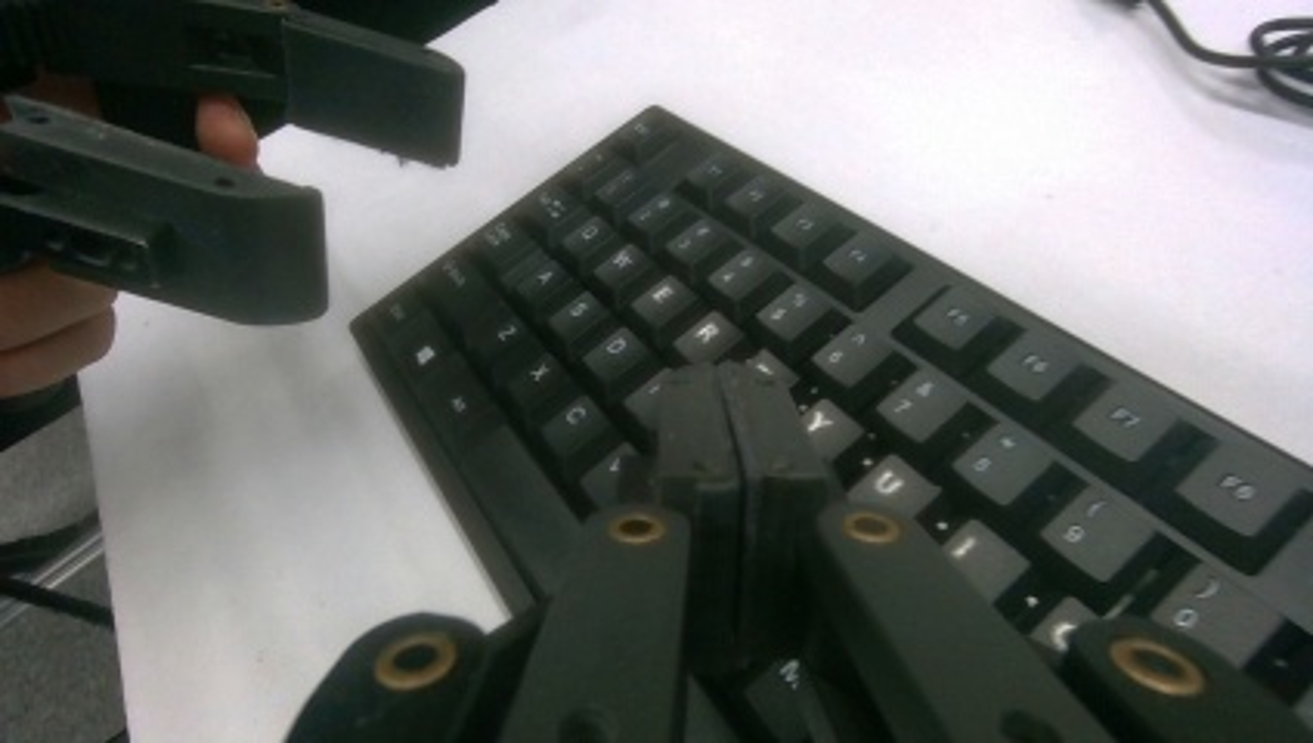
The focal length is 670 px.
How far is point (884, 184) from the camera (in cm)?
20.4
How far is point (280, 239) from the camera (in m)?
0.111
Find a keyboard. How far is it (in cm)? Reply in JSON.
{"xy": [1107, 503], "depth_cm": 12.0}
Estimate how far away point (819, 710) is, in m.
0.071
